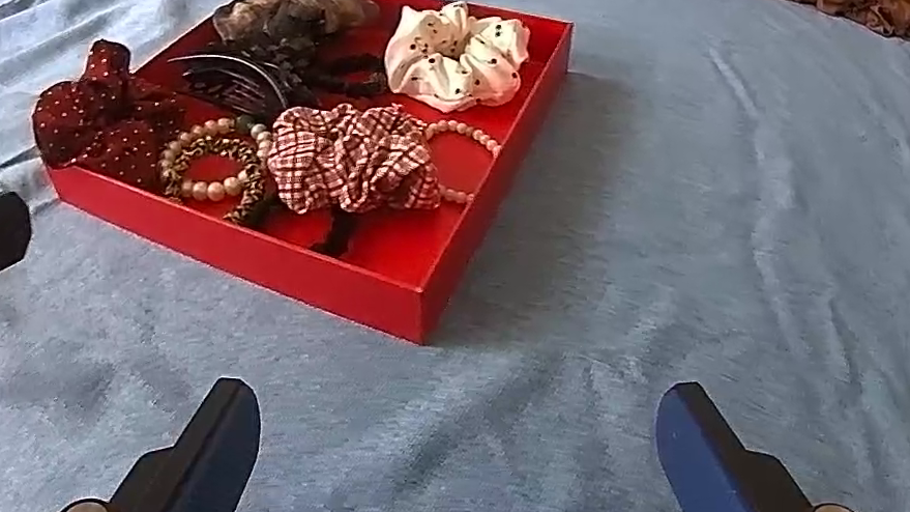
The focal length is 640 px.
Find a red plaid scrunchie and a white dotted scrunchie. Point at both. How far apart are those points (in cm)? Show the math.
Red plaid scrunchie: at (355, 158), depth ≈ 28.9 cm
White dotted scrunchie: at (458, 55), depth ≈ 38.6 cm
Difference in the image plane ≈ 8.7 cm
Depth difference = 38.6 − 28.9 = 9.7 cm
Total distance = √(difference in the image plane² + depth difference²) = √(8.7² + 9.7²) = 13.0 cm
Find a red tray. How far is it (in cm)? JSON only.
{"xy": [344, 275], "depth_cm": 24.5}
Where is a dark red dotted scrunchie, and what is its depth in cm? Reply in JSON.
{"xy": [101, 119], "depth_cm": 30.4}
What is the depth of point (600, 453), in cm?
21.7
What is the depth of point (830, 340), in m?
0.25
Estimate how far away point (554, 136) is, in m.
0.36
